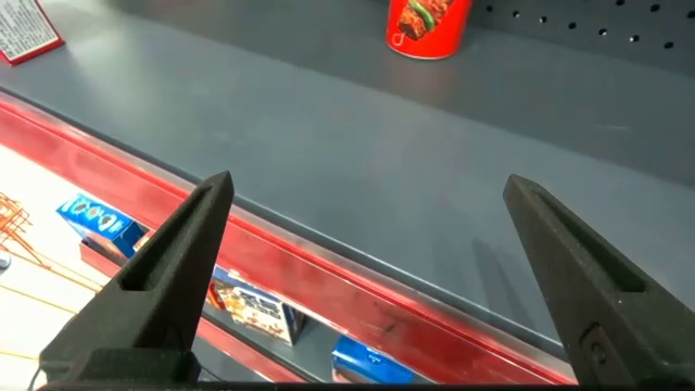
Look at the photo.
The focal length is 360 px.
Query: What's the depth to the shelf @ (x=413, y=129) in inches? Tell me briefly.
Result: About 8.3 inches.
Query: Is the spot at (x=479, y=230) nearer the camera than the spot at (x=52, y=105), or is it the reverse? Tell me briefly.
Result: The spot at (x=479, y=230) is nearer the lens.
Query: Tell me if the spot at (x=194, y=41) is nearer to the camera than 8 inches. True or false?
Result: False.
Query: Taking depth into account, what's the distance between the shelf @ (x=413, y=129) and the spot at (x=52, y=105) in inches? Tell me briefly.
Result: Just about 9.2 inches.
